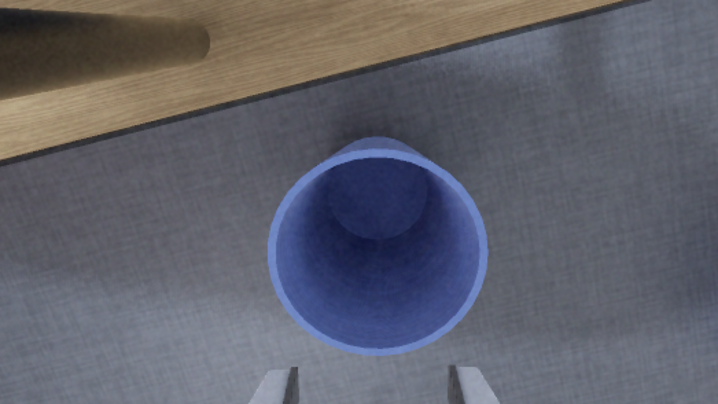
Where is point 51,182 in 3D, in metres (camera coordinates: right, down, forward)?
(-0.160, -0.010, 0.318)

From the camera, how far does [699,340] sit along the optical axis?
1.094 feet

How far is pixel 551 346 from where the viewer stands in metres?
0.337

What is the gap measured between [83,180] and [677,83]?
30.8 cm

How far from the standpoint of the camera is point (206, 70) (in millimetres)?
1227

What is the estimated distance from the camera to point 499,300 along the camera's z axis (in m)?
0.330

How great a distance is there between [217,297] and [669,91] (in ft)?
0.854

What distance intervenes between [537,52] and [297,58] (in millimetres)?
971

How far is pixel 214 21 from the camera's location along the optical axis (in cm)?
119.9

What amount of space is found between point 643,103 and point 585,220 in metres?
0.066

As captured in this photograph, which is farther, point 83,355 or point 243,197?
point 83,355

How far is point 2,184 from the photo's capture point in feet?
1.048

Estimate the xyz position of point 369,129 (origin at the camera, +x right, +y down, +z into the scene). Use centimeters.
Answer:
(0.6, -3.7, 30.6)

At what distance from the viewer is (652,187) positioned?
0.310 metres

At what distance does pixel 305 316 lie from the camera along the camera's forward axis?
0.765ft
